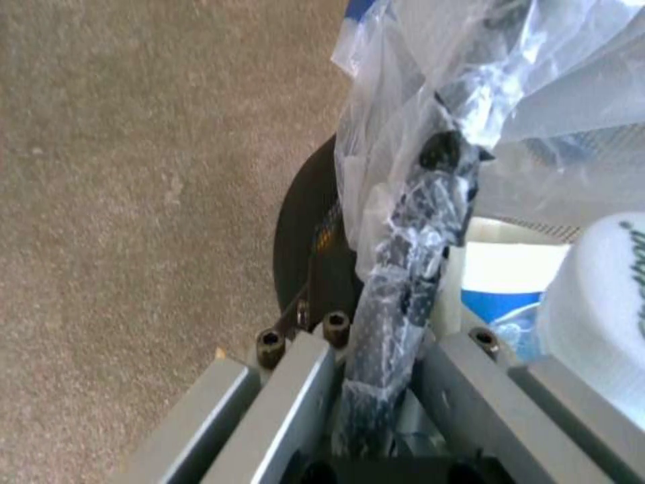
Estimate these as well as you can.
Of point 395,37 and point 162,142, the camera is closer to point 395,37.
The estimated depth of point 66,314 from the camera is 263 millimetres.
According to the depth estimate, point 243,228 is 329 millimetres from the camera.
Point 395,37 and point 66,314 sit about 292 millimetres from each other.
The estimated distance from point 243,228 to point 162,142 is 96 millimetres.
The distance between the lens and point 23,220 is 258 millimetres.
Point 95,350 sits 269 millimetres from the camera.
